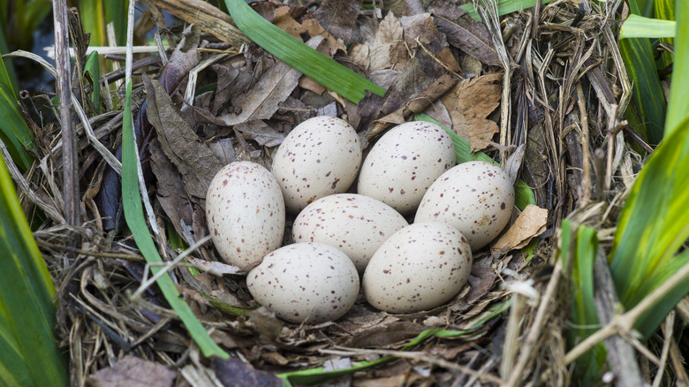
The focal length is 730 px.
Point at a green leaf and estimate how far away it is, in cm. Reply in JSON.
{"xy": [146, 237], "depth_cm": 26.1}
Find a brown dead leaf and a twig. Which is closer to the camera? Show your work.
Brown dead leaf: at (180, 141), depth: about 31.1 cm
Twig: at (584, 146), depth: about 26.5 cm
Comparison: 26.5 < 31.1
Closer: twig
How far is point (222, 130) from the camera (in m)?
0.335
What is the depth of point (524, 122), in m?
0.310
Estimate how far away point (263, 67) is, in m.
0.341
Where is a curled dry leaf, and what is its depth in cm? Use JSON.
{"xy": [474, 109], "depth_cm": 32.6}
